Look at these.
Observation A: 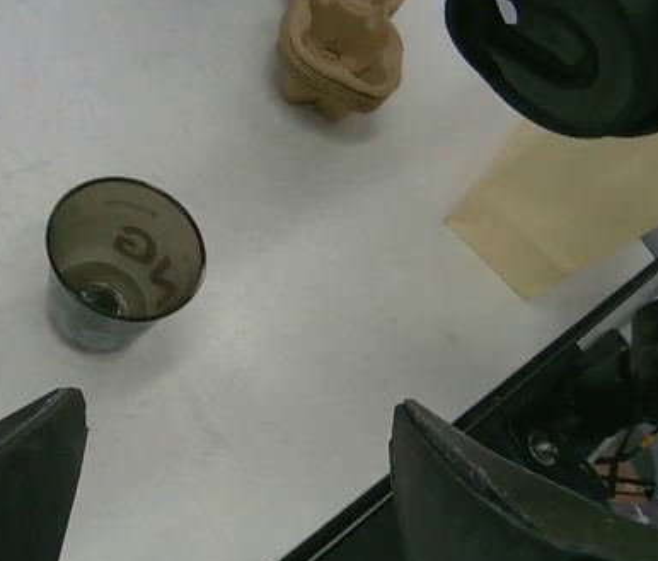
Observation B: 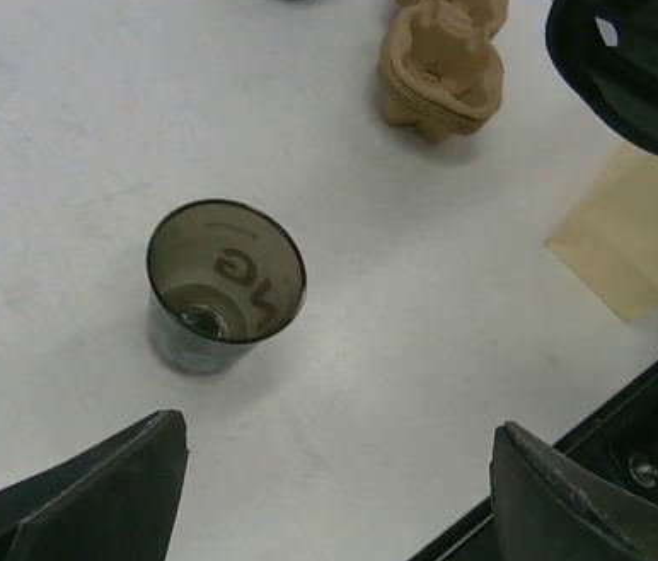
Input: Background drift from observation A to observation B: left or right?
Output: Right
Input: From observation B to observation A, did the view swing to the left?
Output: No
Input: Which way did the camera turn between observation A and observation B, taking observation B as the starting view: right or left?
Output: Right
